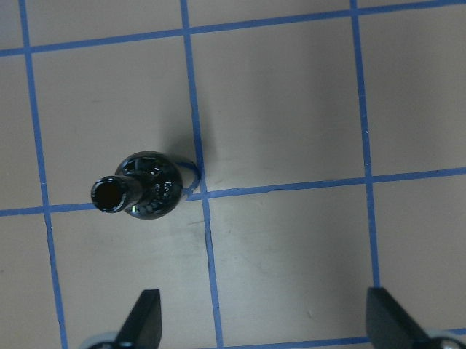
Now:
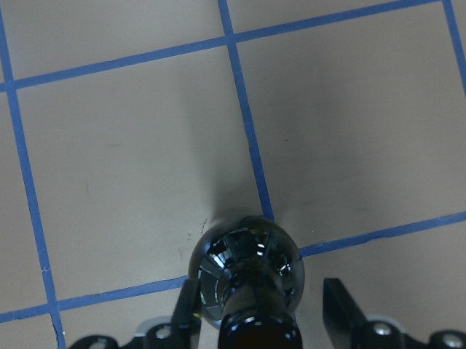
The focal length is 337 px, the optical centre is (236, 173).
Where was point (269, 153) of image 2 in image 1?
[205, 119]
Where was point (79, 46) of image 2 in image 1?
[78, 25]
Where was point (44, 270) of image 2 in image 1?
[42, 183]
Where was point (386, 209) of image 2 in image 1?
[286, 170]
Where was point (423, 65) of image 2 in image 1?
[329, 65]
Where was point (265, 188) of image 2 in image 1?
[200, 144]
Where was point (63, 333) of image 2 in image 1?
[51, 227]
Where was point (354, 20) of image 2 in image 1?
[281, 25]
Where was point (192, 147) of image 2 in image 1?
[151, 108]
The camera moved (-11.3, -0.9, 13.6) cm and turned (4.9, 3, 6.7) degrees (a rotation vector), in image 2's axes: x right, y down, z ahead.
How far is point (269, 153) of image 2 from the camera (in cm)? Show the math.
Same point in image 1: (205, 119)
Lens distortion: small
Without the rotation = (205, 119) rotated by (-4.9, -3, -6.7) degrees = (183, 153)
Parallax in x = 183 - 269 = -86 px
Pixels from centre = 183 - 236 = -53 px
Depth = (focal length × move right - pixels from centre × move ahead) / parallax = (337 × (-11.3) - (-53) × 13.6) / (-86) = (-3808.1 - (-720.8)) / (-86) = -3087.3 / (-86) = 35.9 cm
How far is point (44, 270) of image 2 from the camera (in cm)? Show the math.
Same point in image 1: (42, 183)
Lens distortion: small
Without the rotation = (42, 183) rotated by (-4.9, -3, -6.7) degrees = (20, 237)
Parallax in y = 237 - 270 = -33 px
Pixels from centre = 237 - 173 = 64 px
Depth = (focal length × move down - pixels from centre × move ahead) / parallax = (337 × (-0.9) - 64 × 13.6) / (-33) = (-303.3 - 870.4) / (-33) = -1173.7 / (-33) = 35.6 cm
